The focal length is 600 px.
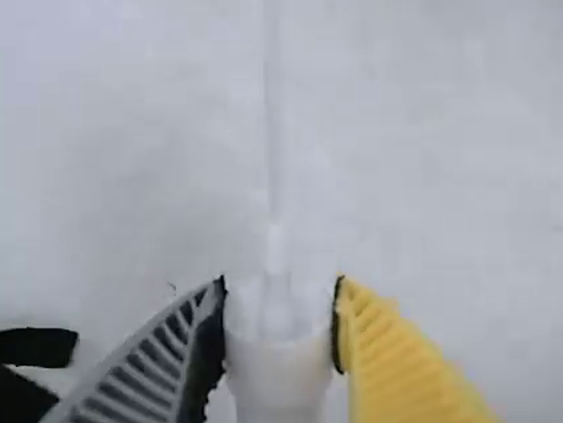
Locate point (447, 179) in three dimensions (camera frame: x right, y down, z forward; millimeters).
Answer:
(55, -11, 198)

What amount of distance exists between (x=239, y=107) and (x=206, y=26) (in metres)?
0.030

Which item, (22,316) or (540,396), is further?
(22,316)

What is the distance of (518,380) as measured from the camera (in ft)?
0.701

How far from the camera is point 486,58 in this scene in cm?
18.2

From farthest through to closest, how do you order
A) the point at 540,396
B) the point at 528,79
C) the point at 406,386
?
the point at 540,396
the point at 528,79
the point at 406,386

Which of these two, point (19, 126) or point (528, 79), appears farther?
point (19, 126)

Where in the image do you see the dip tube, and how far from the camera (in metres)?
(276, 91), 0.209 metres

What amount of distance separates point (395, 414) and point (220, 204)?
0.147 meters

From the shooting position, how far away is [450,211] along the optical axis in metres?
0.201

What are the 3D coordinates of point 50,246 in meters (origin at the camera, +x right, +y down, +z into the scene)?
(-0.102, 0.015, 0.269)

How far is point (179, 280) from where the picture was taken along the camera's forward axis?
250mm

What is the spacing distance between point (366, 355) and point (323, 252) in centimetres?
11.3

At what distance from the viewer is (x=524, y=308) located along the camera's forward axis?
20.4cm

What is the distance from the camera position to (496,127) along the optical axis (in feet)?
0.616

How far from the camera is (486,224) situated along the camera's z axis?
199 mm

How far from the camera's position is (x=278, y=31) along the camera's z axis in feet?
0.666

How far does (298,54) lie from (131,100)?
0.070 m
